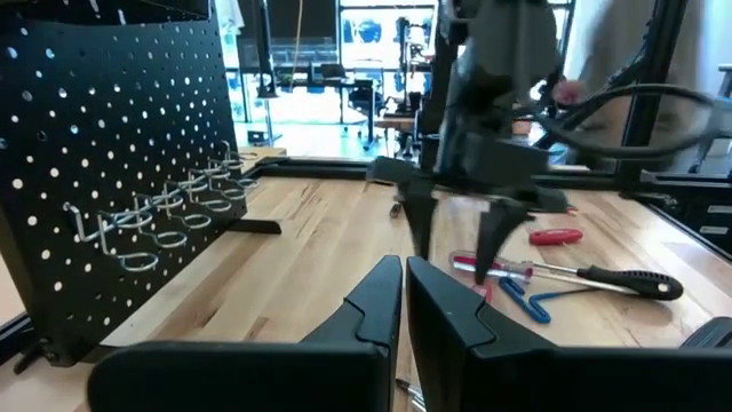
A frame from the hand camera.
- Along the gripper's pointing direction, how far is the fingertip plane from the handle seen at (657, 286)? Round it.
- That'd be 0.25 m.
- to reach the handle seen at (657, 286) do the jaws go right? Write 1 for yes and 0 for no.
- 1
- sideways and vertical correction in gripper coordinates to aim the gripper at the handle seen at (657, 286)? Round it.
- You'd move 0.30 m right and 0.16 m down.
